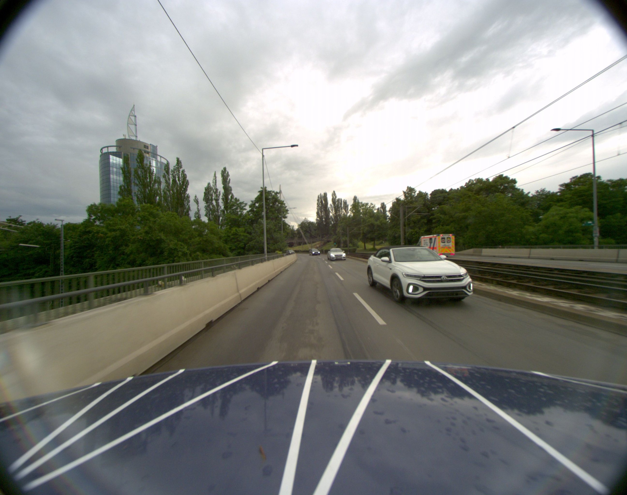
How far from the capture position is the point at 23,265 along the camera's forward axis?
3139 centimetres

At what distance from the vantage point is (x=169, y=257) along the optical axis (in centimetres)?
2584

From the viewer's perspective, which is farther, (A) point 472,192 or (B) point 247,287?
(A) point 472,192

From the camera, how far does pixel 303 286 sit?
31.4 feet

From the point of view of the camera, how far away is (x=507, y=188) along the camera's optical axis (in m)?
48.8

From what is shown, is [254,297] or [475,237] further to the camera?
[475,237]

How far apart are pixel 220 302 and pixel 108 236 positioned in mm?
32398

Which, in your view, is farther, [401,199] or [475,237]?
[401,199]

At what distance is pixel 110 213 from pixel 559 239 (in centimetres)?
5683

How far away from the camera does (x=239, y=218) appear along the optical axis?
157 ft

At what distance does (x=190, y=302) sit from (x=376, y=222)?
2512 inches

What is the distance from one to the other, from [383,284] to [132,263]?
1319 inches

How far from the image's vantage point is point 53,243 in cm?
3346

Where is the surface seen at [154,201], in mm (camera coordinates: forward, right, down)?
(62694, -45634, -13779)

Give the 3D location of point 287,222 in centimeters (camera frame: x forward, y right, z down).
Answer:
(6030, -748, -757)

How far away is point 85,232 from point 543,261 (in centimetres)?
5208

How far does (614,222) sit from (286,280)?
3749 cm

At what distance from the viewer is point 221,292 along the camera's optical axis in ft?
17.9

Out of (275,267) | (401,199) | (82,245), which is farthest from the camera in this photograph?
(401,199)

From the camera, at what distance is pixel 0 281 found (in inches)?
1213

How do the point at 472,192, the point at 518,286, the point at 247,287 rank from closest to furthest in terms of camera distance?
1. the point at 247,287
2. the point at 518,286
3. the point at 472,192

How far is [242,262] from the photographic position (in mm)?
13544

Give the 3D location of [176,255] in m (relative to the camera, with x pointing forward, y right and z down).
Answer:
(25.81, -16.18, 0.70)
